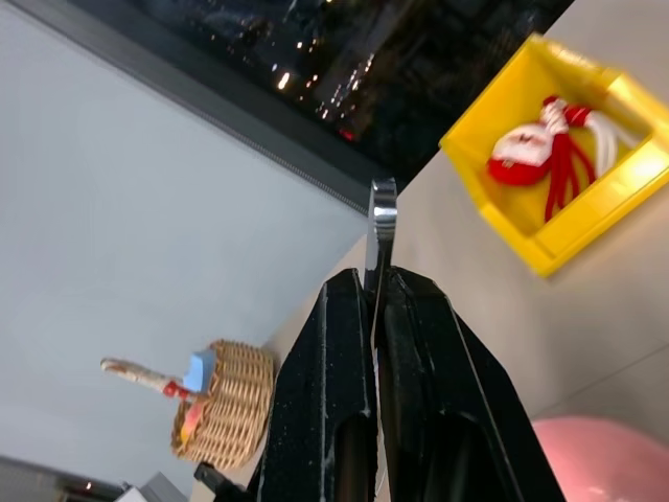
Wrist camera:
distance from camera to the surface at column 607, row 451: 20.2 cm.
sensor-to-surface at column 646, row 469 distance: 19.0 cm.
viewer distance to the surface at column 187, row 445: 60.0 cm.
